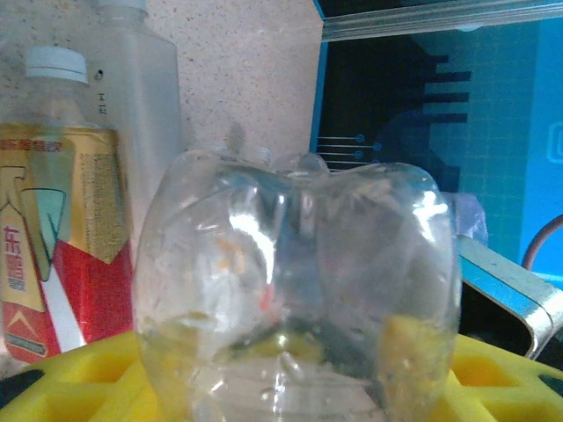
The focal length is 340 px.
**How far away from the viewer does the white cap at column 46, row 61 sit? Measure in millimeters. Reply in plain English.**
The range from the camera to the white cap at column 46, row 61 is 186 millimeters.

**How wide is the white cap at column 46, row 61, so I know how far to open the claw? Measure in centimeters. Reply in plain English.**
Width-wise, the white cap at column 46, row 61 comes in at 1.7 centimeters.

